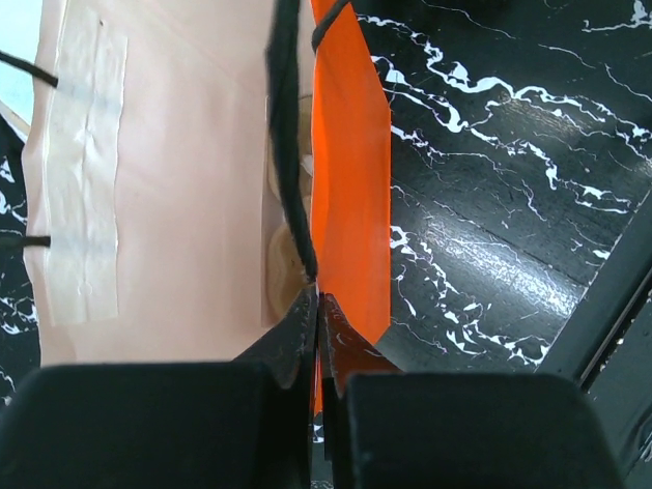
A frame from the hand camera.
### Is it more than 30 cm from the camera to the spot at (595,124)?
yes

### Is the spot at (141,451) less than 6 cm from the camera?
yes

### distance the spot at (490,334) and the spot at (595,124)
approx. 21.5 cm

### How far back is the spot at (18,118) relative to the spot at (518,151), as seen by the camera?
approx. 6.4 cm

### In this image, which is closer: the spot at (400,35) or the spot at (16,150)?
the spot at (400,35)

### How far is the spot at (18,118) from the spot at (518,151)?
approx. 52.7 cm

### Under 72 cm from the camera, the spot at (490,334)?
yes

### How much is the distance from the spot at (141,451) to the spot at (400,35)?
approx. 44.8 cm

